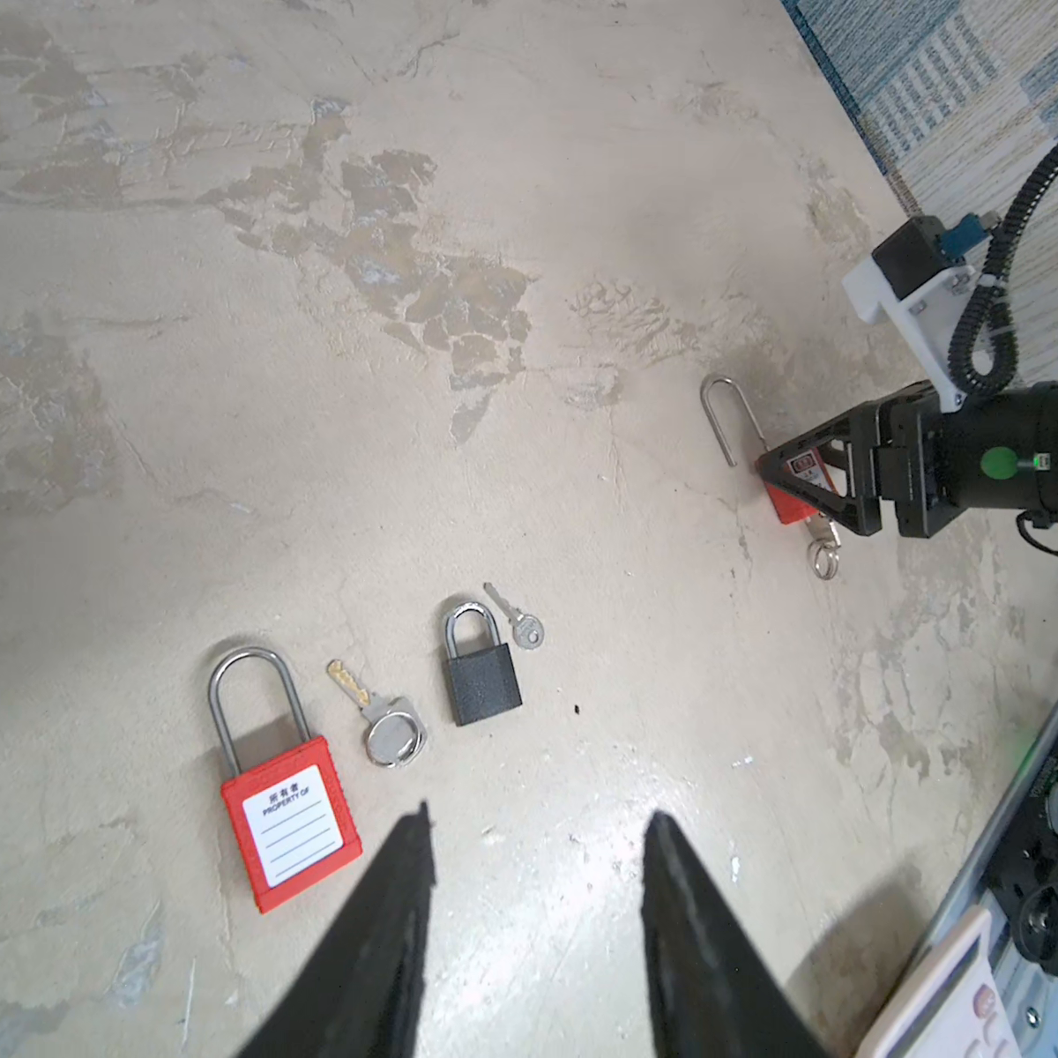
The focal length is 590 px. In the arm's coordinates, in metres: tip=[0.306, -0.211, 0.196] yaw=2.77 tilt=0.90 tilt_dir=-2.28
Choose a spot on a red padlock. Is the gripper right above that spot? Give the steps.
Red padlock: at (299, 839)
Where the gripper would land: (367, 796)
Offset right in the image ≈ -0.025 m
Offset up in the image ≈ -0.012 m
Image right, in the arm's axes = (cos(yaw), sin(yaw)) = (cos(2.77), sin(2.77)) = (-0.932, 0.363)
Image up, in the arm's axes = (-sin(yaw), cos(yaw)) = (-0.363, -0.932)
Move = offset right × image right + offset up × image up = -0.025 × (-0.932, 0.363) + (-0.012) × (-0.363, -0.932) = (0.028, 0.002) m
Target = tip + move = (0.306, -0.211) + (0.028, 0.002) = (0.334, -0.209) m
Distance to move = √(0.028² + 0.002²) = 0.028 m
Lined up (within 0.02 m)? 0.028 ≥ 0.02, so no
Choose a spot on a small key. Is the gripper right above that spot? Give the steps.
Small key: at (528, 629)
Where the gripper would land: (367, 796)
Offset right in the image ≈ 0.072 m
Offset up in the image ≈ 0.070 m
Image right, in the arm's axes = (cos(yaw), sin(yaw)) = (cos(2.77), sin(2.77)) = (-0.932, 0.363)
Image up, in the arm's axes = (-sin(yaw), cos(yaw)) = (-0.363, -0.932)
Move = offset right × image right + offset up × image up = 0.072 × (-0.932, 0.363) + 0.070 × (-0.363, -0.932) = (-0.093, -0.039) m
Target = tip + move = (0.306, -0.211) + (-0.093, -0.039) = (0.213, -0.250) m
Distance to move = √((-0.093)² + (-0.039)²) = 0.101 m
Lined up (within 0.02 m)? 0.101 ≥ 0.02, so no
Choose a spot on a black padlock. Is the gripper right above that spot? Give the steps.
Black padlock: at (480, 674)
Where the gripper would land: (367, 796)
Offset right in the image ≈ 0.045 m
Offset up in the image ≈ 0.048 m
Image right, in the arm's axes = (cos(yaw), sin(yaw)) = (cos(2.77), sin(2.77)) = (-0.932, 0.363)
Image up, in the arm's axes = (-sin(yaw), cos(yaw)) = (-0.363, -0.932)
Move = offset right × image right + offset up × image up = 0.045 × (-0.932, 0.363) + 0.048 × (-0.363, -0.932) = (-0.059, -0.028) m
Target = tip + move = (0.306, -0.211) + (-0.059, -0.028) = (0.247, -0.239) m
Distance to move = √((-0.059)² + (-0.028)²) = 0.065 m
Lined up (within 0.02 m)? 0.065 ≥ 0.02, so no
